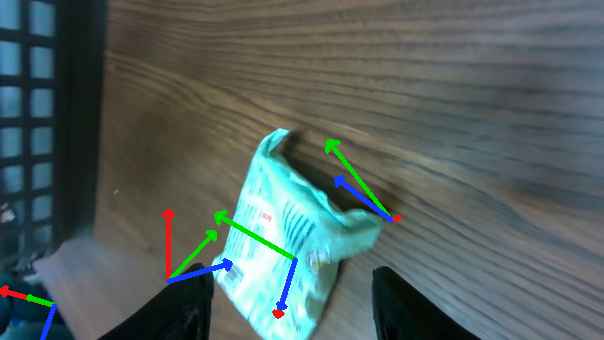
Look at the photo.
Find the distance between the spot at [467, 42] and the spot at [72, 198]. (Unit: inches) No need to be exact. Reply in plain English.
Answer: The 3D distance between the spot at [467, 42] and the spot at [72, 198] comes to 15 in.
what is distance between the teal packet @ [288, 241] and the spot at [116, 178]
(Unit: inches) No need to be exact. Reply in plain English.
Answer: The teal packet @ [288, 241] and the spot at [116, 178] sit about 10 in from each other.
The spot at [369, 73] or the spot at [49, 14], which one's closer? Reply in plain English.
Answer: Weighing the spot at [49, 14] against the spot at [369, 73] for camera distance, the nearer is the spot at [369, 73].
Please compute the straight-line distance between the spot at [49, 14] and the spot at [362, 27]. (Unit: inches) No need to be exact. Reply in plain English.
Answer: The distance separating the spot at [49, 14] and the spot at [362, 27] is roughly 11 in.
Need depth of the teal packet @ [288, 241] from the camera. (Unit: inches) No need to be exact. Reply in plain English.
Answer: The teal packet @ [288, 241] lies at roughly 6 in from the camera.
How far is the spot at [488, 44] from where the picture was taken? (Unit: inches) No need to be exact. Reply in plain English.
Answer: From the look of it, the spot at [488, 44] is 5 in from the camera.
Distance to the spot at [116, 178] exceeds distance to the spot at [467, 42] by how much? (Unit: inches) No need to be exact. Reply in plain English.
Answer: The depth of the spot at [116, 178] minus the depth of the spot at [467, 42] comes out to 8 in.
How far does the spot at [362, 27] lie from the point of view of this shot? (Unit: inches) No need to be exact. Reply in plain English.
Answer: From the viewpoint of this photo, the spot at [362, 27] is 6 in away.
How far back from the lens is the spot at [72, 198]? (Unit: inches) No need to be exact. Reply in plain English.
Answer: The photo places the spot at [72, 198] at a depth of 13 in.
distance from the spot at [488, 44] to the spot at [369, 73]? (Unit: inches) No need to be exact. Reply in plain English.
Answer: The direct distance between the spot at [488, 44] and the spot at [369, 73] works out to 2 in.
